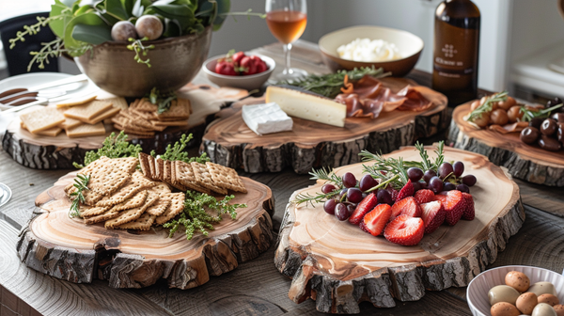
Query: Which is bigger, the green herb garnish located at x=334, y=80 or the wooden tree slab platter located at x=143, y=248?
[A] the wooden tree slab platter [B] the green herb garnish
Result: A
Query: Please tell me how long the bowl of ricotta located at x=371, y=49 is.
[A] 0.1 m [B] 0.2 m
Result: B
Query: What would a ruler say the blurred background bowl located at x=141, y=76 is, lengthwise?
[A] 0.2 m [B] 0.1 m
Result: A
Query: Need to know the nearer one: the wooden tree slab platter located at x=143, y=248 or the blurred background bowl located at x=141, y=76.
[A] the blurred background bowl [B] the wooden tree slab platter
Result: B
